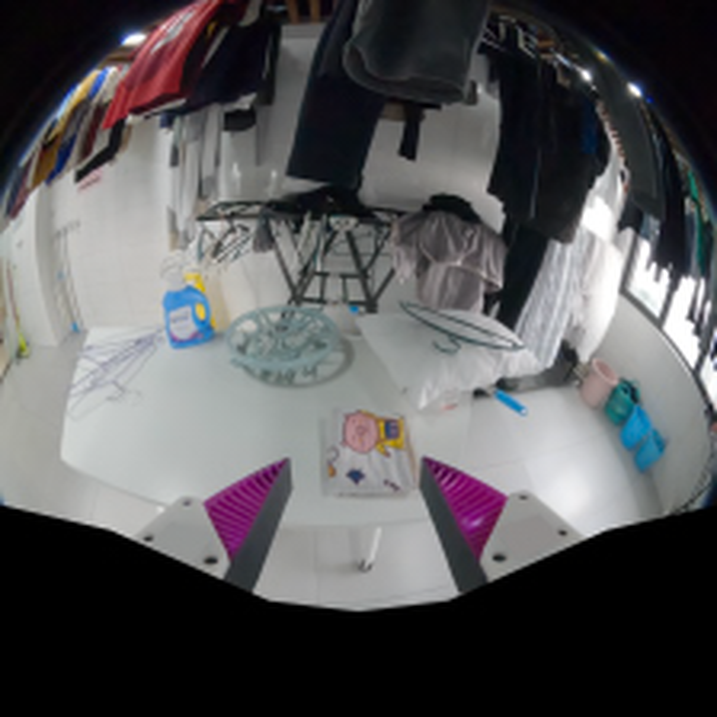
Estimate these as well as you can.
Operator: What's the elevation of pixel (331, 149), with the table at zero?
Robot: 21.1 inches
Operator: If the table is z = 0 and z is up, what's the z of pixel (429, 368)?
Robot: 4.6 inches
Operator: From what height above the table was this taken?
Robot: 18.6 inches
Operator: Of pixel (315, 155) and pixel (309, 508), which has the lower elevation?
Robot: Pixel (309, 508)
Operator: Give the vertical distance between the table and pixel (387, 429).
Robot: 0.6 inches
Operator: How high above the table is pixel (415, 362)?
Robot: 4.4 inches
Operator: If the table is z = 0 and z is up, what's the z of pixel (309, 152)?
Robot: 20.8 inches
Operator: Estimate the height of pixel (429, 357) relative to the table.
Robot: 5.0 inches
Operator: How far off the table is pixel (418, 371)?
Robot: 4.1 inches
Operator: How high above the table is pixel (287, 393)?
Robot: 0.0 inches
